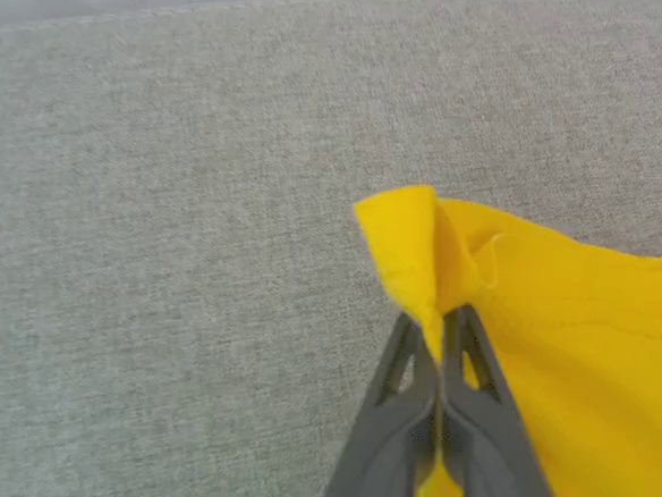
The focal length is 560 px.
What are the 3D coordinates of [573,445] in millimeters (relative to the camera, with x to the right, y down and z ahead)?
(61, 51, 134)

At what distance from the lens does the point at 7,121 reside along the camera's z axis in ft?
0.652

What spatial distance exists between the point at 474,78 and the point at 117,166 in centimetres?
11.7

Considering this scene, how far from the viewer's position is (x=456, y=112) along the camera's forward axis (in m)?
0.181

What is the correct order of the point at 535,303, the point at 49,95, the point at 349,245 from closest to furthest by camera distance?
1. the point at 535,303
2. the point at 349,245
3. the point at 49,95

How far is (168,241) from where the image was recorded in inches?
6.94

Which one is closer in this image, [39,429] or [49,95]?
[39,429]

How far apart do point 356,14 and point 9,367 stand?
153 mm

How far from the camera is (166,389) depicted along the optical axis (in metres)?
0.161

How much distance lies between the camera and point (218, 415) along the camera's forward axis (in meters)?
0.157

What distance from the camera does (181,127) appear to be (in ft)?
0.628

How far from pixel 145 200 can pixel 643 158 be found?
15.6 centimetres

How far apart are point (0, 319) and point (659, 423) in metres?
0.181

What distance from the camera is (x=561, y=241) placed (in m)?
0.151

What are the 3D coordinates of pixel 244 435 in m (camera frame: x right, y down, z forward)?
(-0.022, 0.049, 0.155)

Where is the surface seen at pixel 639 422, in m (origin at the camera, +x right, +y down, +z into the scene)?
(0.080, 0.046, 0.134)

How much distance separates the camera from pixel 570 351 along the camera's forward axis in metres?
0.142

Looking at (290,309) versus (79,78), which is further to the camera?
(79,78)

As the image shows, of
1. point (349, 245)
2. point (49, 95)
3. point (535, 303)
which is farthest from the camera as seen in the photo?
point (49, 95)

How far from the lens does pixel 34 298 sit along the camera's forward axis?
0.175 m

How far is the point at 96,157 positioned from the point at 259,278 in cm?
6.6

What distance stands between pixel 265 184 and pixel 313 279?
0.035 meters
